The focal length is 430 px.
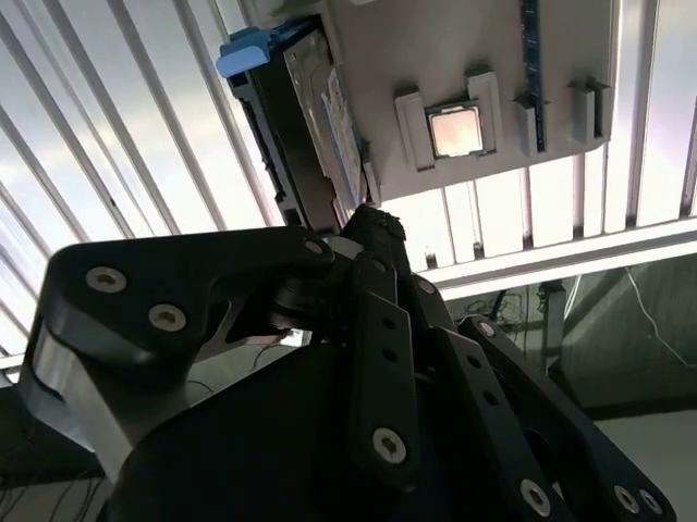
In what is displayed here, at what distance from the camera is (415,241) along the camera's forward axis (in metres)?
0.358

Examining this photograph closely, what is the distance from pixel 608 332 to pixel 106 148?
5.273 feet

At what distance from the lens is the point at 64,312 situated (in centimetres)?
6.7

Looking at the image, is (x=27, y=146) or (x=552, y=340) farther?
(x=552, y=340)

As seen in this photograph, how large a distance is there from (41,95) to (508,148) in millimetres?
331

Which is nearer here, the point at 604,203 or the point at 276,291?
the point at 276,291

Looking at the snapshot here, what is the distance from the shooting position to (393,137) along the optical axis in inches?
11.82

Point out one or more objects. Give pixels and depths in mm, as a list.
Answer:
- chip [457, 131]: 290 mm
- holder [436, 54]: 272 mm
- disk [316, 131]: 159 mm
- desk slats [131, 141]: 319 mm

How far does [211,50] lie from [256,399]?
278mm

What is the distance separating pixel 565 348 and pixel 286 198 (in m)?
1.603

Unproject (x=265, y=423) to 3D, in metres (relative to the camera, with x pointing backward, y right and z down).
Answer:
(-0.066, -0.013, 0.025)

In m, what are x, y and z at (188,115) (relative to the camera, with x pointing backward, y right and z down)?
(-0.307, -0.112, -0.103)

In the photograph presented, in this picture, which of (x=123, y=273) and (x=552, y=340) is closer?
(x=123, y=273)

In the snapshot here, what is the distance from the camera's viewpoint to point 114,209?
35.4 centimetres

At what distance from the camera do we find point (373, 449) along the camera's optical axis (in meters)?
0.062

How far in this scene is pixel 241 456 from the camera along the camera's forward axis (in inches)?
2.37

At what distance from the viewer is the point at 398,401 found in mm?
73

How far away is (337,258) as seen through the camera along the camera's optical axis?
0.120 m
